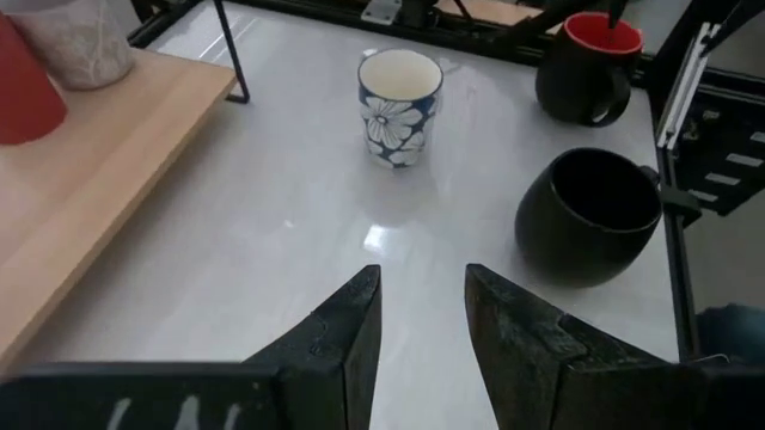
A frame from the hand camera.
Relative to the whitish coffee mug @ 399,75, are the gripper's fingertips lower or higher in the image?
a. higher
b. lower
b. lower
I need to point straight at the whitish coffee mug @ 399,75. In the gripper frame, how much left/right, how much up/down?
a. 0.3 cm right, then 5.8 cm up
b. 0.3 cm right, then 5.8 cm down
a. 0.3 cm right, then 5.8 cm up
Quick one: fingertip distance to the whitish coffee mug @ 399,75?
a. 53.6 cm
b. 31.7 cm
b. 31.7 cm
